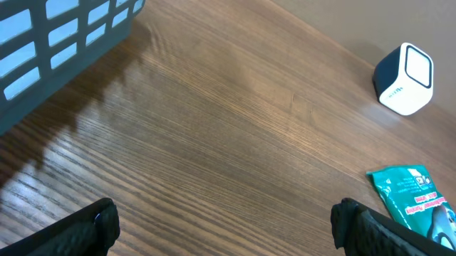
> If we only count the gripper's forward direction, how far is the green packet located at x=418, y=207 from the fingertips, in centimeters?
16.1 cm
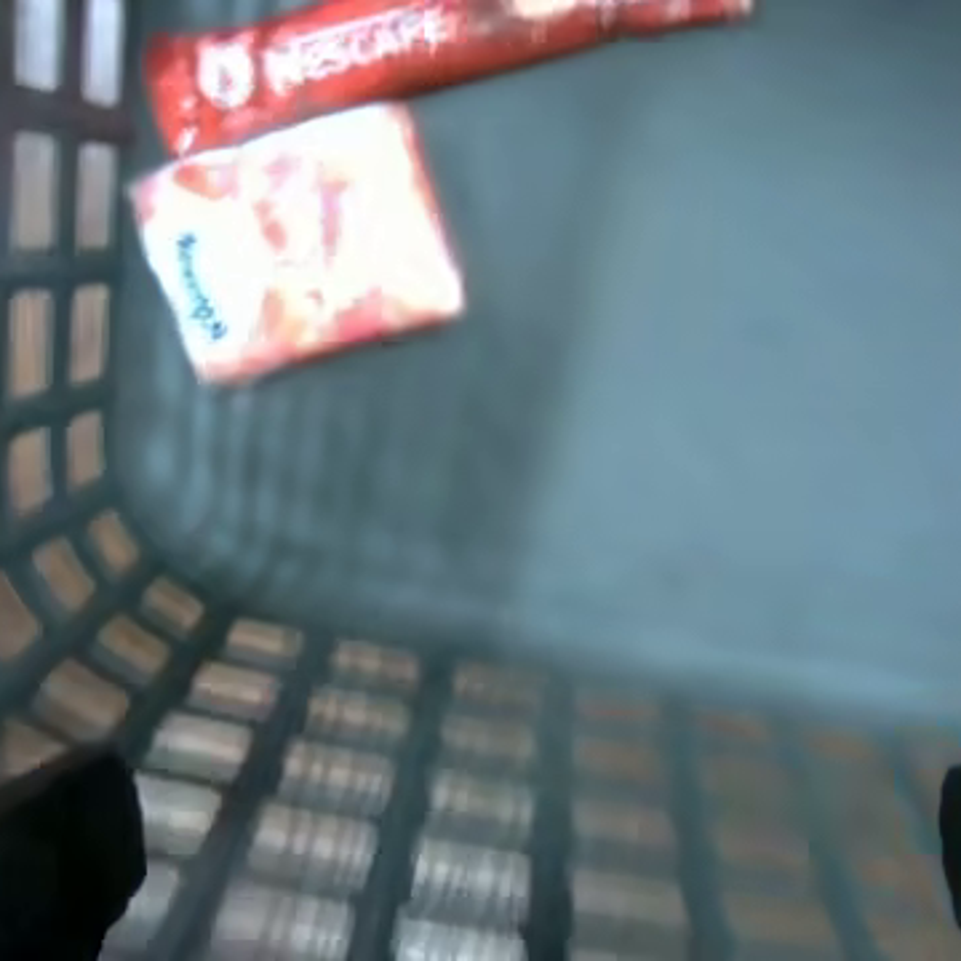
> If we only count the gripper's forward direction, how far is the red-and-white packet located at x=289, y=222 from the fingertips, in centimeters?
15.2 cm
